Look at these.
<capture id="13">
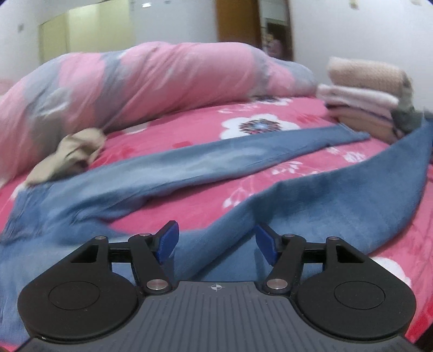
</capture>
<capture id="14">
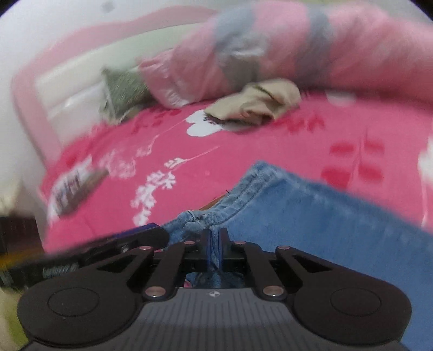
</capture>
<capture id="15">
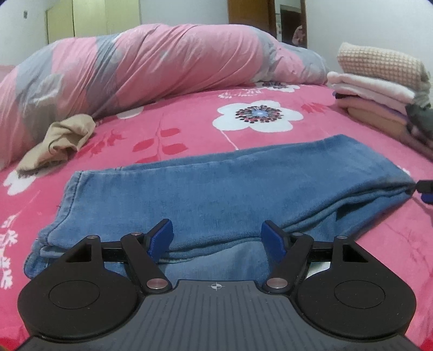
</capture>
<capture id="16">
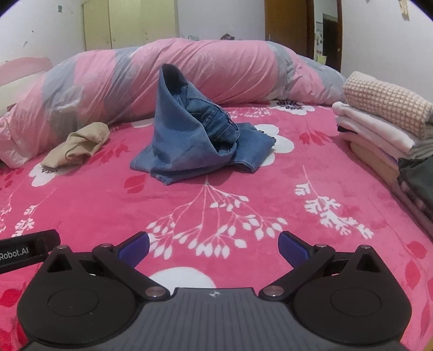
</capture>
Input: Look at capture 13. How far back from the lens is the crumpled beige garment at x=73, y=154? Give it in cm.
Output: about 35.0 centimetres
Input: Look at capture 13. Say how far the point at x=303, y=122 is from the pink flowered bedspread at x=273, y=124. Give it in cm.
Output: about 10.9 centimetres
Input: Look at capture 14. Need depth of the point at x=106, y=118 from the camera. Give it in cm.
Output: about 78.3 centimetres
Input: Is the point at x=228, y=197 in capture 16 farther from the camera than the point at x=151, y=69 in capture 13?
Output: no
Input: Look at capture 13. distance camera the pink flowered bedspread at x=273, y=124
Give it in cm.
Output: about 55.3 centimetres
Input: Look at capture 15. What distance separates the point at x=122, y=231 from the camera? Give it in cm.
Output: about 16.1 centimetres
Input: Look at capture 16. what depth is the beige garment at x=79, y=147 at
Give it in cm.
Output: about 45.3 centimetres
